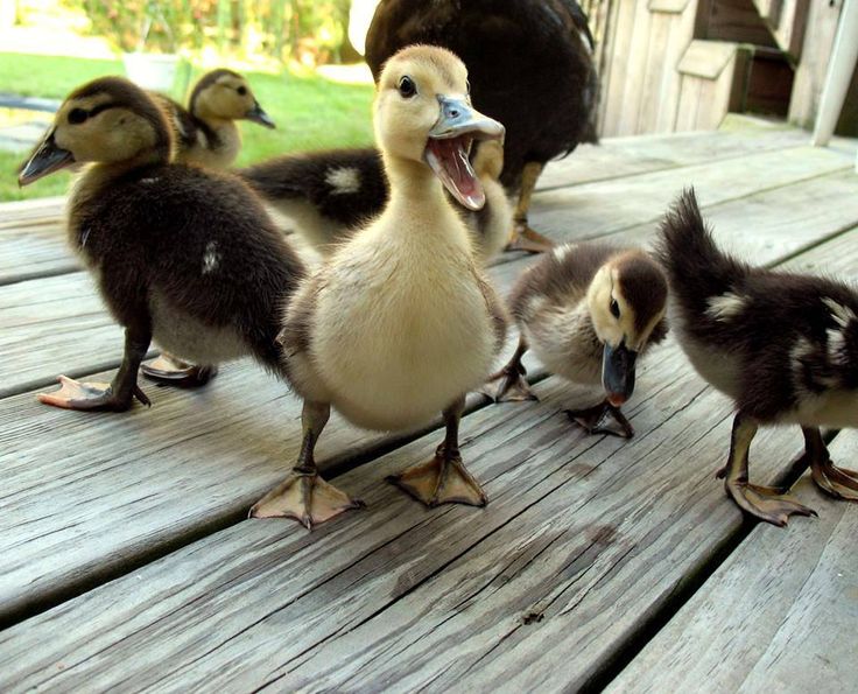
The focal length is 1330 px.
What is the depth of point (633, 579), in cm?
48.4
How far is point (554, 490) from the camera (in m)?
0.54
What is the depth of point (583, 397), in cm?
64.1
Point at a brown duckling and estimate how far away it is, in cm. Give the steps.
Position in the image: (399, 294)
Edge pixels: (332, 514), (444, 49)
Apparent size = √((444 - 332)² + (514 - 49)²) = 478 px
True size ≈ 17.5 cm
Depth = focal length × true size / apparent size = 1330 × 17.5 / 478 = 48.7 cm
